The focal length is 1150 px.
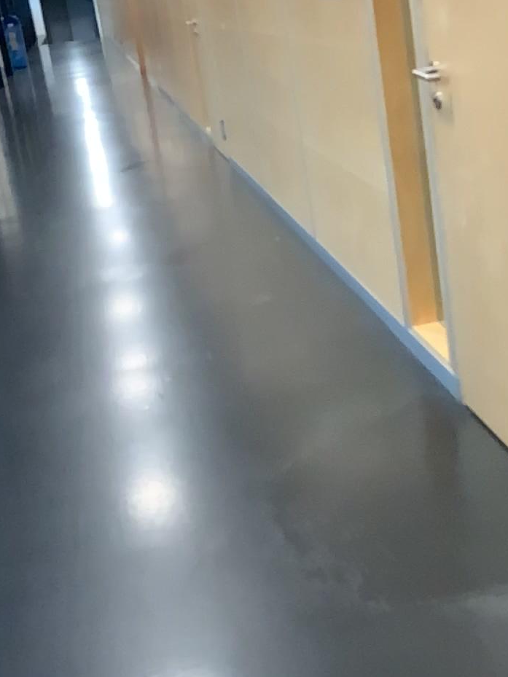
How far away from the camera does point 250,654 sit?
245 cm

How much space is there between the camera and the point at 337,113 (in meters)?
4.37

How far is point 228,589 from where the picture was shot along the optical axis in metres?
2.72

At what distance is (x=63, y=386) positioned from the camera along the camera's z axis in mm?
4238

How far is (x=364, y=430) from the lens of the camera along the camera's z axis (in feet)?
11.4

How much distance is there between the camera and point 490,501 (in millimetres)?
2910

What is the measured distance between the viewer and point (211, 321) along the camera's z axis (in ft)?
15.5

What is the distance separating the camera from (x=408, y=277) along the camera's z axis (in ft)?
12.7

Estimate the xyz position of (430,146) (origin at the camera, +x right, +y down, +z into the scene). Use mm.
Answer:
(526, -575, 3392)

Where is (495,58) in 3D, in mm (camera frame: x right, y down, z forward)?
(565, -655, 2631)

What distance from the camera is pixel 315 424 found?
3567mm

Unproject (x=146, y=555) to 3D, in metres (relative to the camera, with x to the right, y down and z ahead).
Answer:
(-0.27, 0.54, 2.94)
